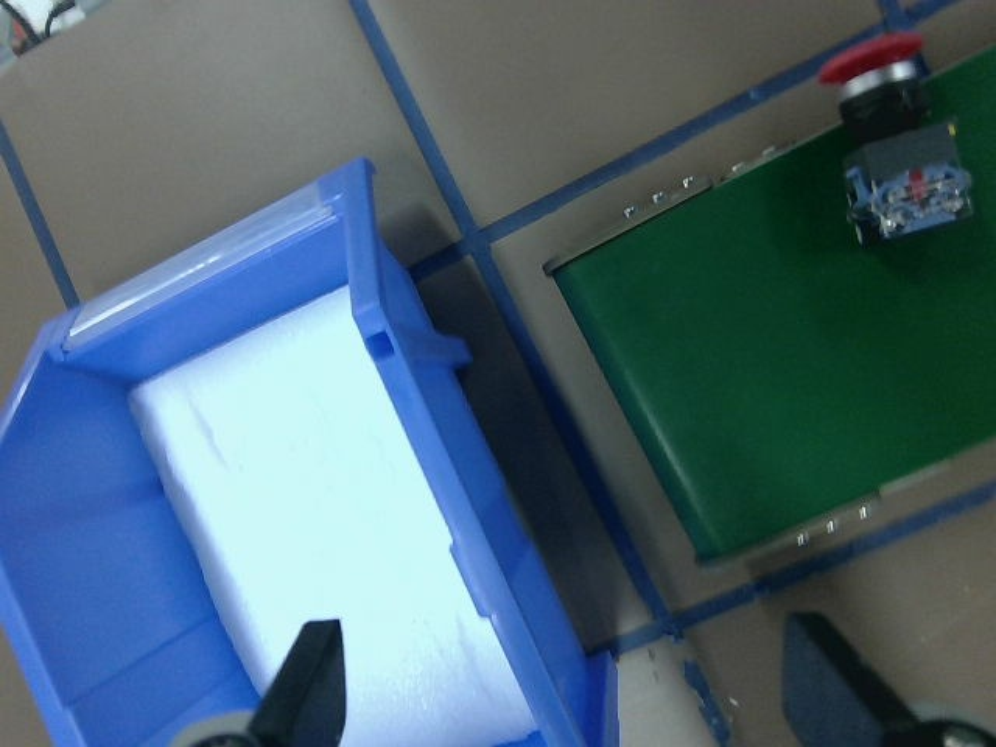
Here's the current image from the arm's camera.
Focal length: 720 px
Lining the jaws up with the red-capped button at x=894, y=47 requires a translation of 14 cm to the right and 17 cm up.
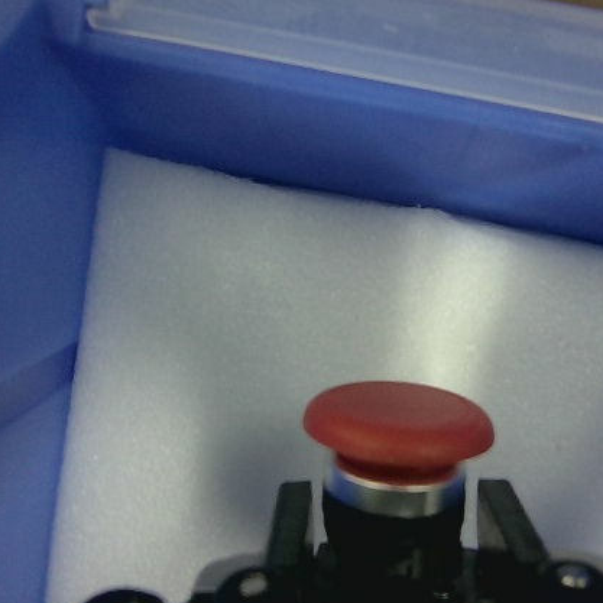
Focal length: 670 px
Lining the jaws up with the bin at x=339, y=78 requires a translation of 1 cm to the left and 10 cm up.
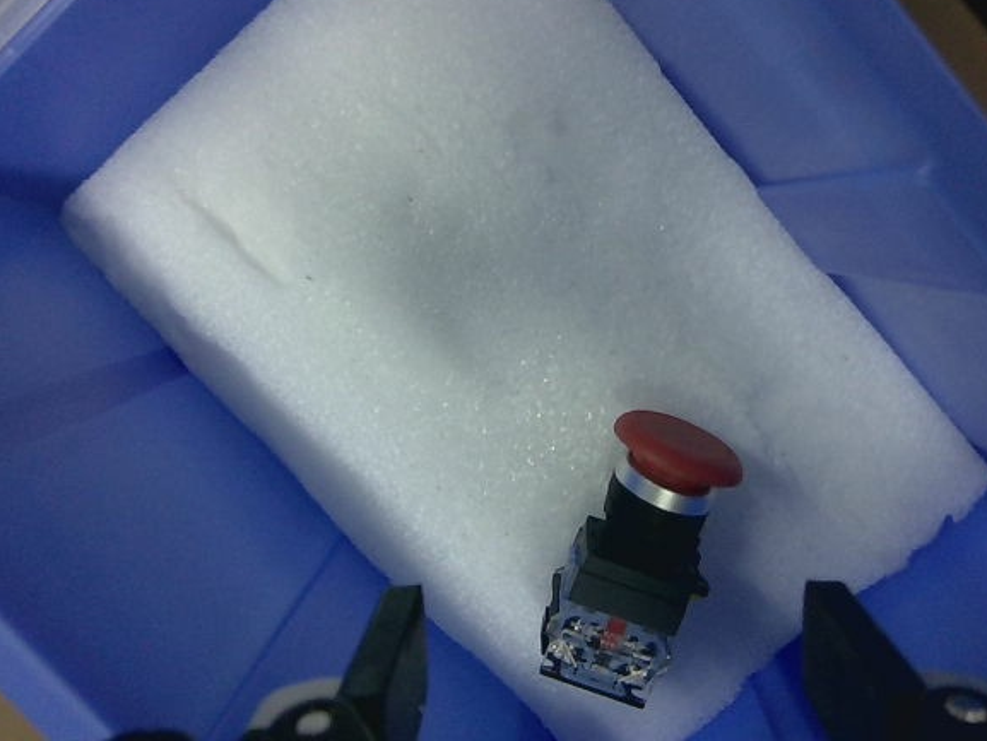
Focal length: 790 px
Lining the jaws up with the red-capped button at x=674, y=450 requires a translation of 2 cm to the right and 2 cm up.
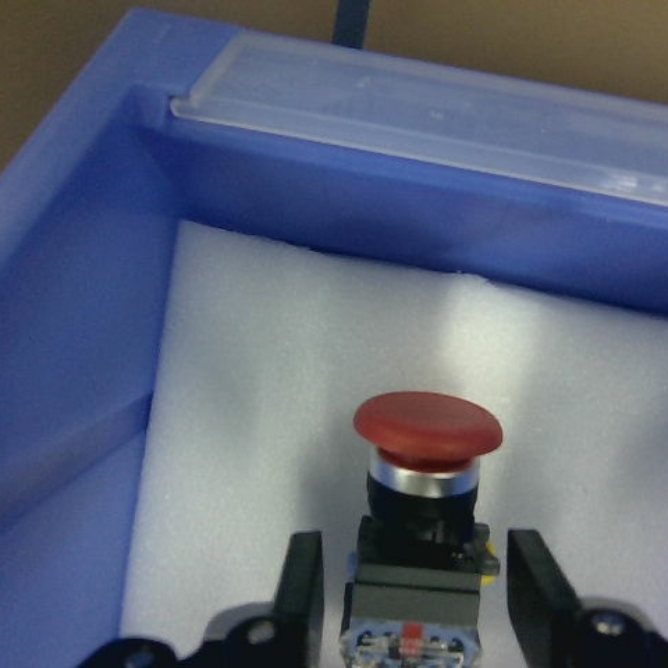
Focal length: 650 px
Lining the jaws up with the bin at x=621, y=202 requires a translation of 5 cm to the right and 9 cm up.
